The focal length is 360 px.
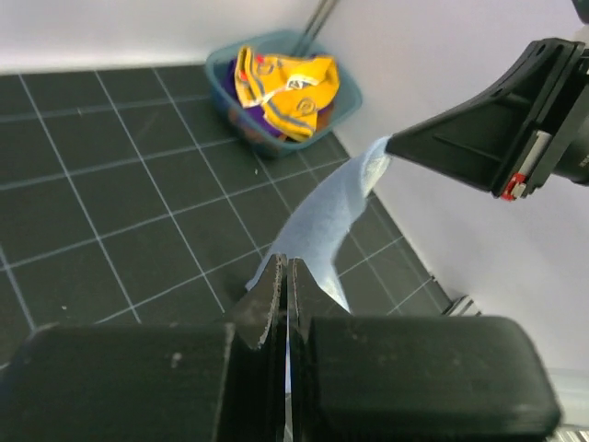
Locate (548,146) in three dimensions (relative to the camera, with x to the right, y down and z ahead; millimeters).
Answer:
(159, -48, 224)

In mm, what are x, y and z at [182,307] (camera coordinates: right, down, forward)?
(-158, 118, 506)

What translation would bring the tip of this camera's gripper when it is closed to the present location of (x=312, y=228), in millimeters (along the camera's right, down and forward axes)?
(14, -15, 71)

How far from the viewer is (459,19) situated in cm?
65.9

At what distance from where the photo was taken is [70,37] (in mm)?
569

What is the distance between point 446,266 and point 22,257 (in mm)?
801

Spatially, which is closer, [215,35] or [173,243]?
[173,243]

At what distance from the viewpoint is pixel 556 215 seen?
25.67 inches

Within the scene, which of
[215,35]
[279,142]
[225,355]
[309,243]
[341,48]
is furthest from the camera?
[341,48]

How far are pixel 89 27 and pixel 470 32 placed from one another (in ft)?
2.15

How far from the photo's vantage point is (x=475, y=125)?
0.813ft

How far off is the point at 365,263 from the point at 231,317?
64.6cm

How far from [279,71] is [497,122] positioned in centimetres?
58.6

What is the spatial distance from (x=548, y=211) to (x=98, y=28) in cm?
84.5

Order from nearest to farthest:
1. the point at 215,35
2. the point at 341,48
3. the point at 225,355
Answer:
the point at 225,355
the point at 215,35
the point at 341,48

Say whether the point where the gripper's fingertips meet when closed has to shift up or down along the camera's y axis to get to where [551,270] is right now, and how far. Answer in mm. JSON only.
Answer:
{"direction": "down", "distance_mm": 73}

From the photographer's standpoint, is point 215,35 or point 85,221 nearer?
point 85,221

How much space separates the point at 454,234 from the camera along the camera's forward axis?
801 mm

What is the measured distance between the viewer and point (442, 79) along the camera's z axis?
71.4 centimetres

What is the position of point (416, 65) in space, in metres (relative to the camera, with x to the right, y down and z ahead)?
(0.249, -0.324, 0.740)

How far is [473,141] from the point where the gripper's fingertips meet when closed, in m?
0.18

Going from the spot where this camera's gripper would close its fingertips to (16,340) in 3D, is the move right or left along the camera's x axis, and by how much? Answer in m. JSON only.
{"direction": "left", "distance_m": 0.311}

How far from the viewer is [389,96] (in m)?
0.80

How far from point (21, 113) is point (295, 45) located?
593 millimetres

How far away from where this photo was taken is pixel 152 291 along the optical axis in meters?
0.50

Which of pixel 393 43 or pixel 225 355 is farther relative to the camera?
pixel 393 43

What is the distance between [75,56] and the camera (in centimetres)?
59.7
